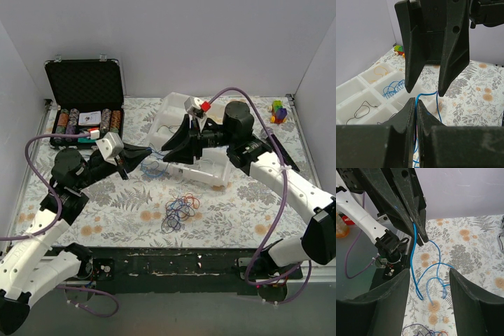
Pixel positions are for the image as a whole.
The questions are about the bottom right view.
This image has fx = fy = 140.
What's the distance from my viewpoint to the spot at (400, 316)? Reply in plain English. Around 10.0 cm.
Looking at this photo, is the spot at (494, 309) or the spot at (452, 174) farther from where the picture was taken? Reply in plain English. The spot at (452, 174), it's more distant.
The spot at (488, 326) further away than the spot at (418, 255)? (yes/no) No
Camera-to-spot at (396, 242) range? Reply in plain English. It's about 52.3 cm away.
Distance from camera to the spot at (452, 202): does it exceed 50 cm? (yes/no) Yes
